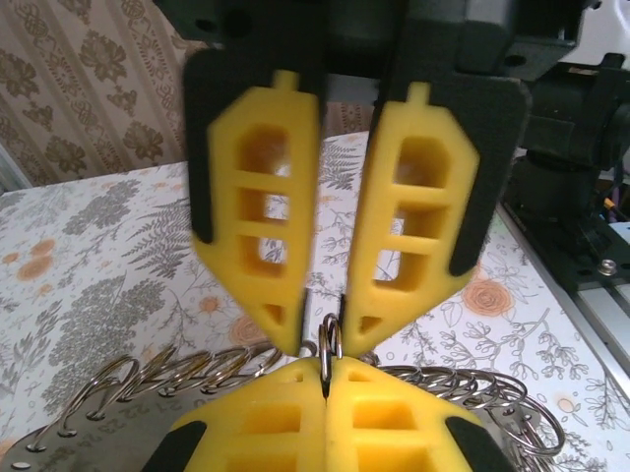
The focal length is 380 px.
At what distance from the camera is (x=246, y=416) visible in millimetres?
70

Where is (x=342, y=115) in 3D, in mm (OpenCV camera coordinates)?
(39, -199, 630)

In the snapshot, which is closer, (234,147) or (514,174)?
(234,147)

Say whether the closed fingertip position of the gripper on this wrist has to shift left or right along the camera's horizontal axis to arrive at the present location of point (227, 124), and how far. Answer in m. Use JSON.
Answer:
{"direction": "left", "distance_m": 0.019}

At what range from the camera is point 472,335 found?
0.296 meters

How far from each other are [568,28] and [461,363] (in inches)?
9.60

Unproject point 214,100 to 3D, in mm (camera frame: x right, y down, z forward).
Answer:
(-20, -26, 73)

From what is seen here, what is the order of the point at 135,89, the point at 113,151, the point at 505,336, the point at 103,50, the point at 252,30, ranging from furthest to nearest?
1. the point at 113,151
2. the point at 135,89
3. the point at 103,50
4. the point at 505,336
5. the point at 252,30

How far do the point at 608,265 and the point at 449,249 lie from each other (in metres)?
0.313

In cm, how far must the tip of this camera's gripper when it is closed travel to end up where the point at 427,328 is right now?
23.4

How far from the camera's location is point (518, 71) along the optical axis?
10.1 cm

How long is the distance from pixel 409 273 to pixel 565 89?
0.275 meters

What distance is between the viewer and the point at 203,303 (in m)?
0.367

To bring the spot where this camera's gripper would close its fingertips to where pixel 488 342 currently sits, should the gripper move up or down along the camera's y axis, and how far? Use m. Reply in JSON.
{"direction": "down", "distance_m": 0.046}

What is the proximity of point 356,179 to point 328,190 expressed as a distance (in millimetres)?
40

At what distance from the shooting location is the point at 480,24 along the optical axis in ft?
0.215

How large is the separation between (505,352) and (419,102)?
267mm

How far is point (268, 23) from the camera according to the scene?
0.229ft

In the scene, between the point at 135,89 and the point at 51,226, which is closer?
the point at 51,226

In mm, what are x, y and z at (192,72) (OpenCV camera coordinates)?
(-24, -31, 72)

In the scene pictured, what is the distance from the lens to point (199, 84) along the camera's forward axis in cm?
7.2

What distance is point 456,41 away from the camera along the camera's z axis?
0.066m

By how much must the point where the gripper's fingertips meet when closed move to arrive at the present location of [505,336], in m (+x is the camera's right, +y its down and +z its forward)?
(0.141, 0.042, 0.197)

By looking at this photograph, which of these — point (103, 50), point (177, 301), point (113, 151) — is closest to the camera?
point (177, 301)

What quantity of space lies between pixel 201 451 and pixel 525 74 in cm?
11.4

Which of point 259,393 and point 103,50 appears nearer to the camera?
point 259,393

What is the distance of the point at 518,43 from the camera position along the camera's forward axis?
0.292 feet
